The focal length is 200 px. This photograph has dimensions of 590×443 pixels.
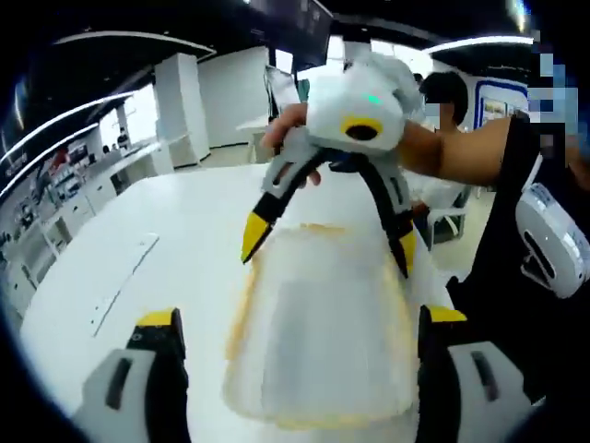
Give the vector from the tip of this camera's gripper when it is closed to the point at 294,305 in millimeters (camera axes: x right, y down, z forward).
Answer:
(-3, 43, 75)

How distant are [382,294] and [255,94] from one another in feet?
13.08

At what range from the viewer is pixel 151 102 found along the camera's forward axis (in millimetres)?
2306

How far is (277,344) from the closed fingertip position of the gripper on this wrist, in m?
0.09

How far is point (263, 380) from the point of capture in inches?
5.42

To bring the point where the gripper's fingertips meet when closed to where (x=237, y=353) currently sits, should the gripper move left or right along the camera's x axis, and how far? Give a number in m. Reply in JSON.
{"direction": "left", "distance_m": 0.060}

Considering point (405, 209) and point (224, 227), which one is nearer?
point (405, 209)

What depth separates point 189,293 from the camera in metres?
0.20

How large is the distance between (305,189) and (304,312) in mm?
214

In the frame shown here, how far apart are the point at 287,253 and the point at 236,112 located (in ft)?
13.50

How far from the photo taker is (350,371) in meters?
0.14

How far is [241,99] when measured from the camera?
10.643 ft

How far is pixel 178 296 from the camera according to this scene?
195 mm

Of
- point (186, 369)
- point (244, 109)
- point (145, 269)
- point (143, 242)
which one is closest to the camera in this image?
point (186, 369)

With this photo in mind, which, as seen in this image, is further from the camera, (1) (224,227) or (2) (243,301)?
(1) (224,227)

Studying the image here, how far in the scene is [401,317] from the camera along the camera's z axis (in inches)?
7.21

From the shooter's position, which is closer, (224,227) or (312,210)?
(224,227)

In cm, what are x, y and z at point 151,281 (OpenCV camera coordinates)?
(-20.5, 8.5, 20.2)

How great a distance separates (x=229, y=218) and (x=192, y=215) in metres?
0.07

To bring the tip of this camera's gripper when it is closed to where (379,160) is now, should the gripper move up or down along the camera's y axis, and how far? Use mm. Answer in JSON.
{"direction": "up", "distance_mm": 96}

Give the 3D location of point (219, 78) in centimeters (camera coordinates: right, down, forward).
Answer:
(-164.8, -293.3, 298.5)

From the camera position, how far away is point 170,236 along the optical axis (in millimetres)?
261

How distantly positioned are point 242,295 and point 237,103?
414.8 cm

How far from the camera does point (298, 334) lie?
175 millimetres

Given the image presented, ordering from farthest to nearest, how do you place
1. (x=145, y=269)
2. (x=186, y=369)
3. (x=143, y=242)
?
(x=143, y=242) → (x=145, y=269) → (x=186, y=369)

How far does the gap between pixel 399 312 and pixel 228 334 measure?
0.19 metres

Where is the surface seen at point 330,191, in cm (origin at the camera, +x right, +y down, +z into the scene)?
(5.5, -5.2, 34.0)
